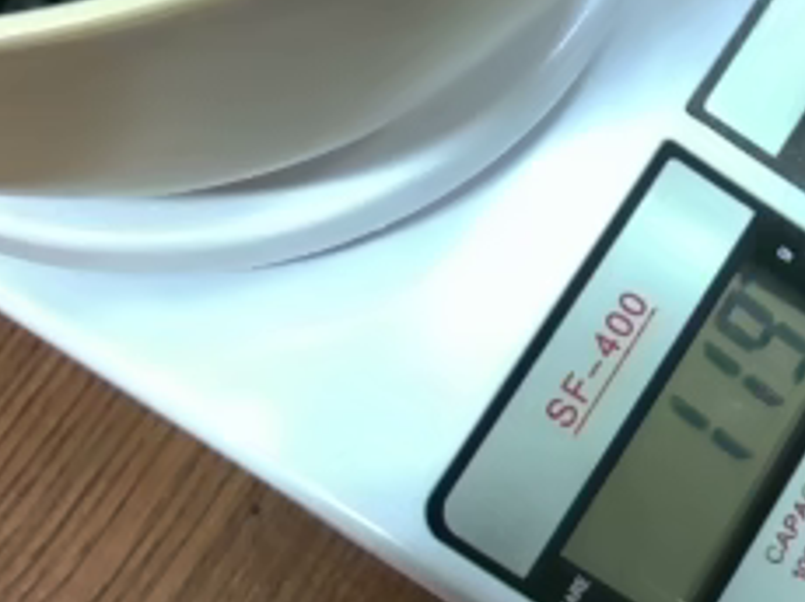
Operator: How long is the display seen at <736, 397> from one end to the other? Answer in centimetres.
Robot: Roughly 5.0 centimetres at its longest.
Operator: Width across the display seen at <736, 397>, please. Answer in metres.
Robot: I'd put it at 0.020 metres.
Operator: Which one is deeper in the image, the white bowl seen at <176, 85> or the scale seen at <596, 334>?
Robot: That would be the scale.
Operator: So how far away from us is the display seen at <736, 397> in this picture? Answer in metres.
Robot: 0.164 metres or so.
